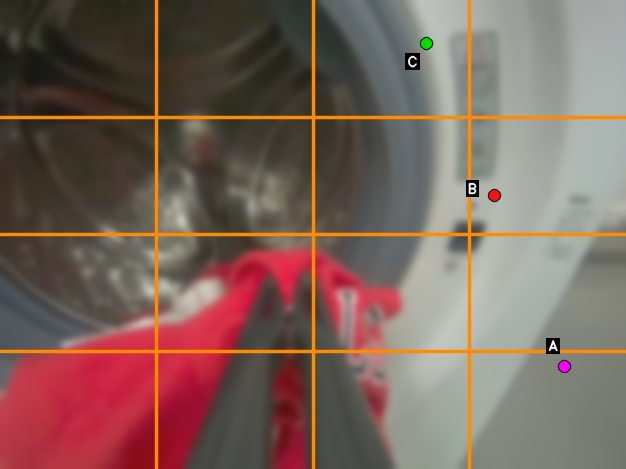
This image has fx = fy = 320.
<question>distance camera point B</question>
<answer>20.6 cm.</answer>
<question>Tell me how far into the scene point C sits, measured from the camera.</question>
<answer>15.3 cm.</answer>
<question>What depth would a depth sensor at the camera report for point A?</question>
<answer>75.3 cm.</answer>
